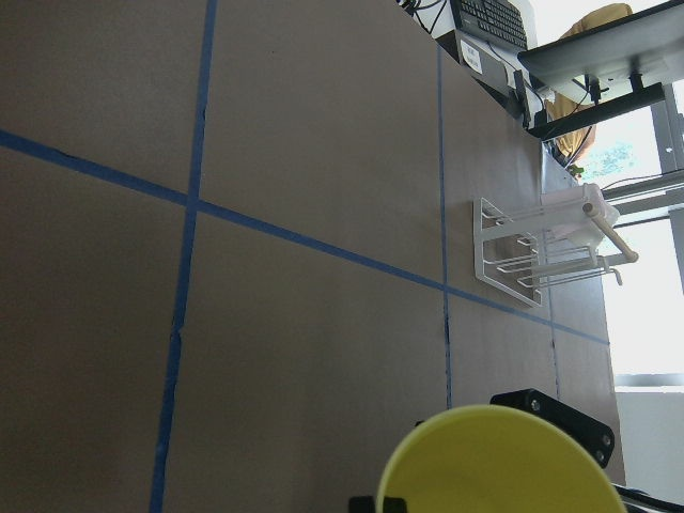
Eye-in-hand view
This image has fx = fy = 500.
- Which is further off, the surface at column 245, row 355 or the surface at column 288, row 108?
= surface at column 288, row 108
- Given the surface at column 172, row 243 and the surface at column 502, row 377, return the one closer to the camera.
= surface at column 172, row 243
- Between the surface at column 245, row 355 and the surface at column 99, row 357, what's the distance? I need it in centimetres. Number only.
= 11.8
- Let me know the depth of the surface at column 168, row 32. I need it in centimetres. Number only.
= 40.7
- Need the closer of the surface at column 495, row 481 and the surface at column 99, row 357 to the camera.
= surface at column 495, row 481
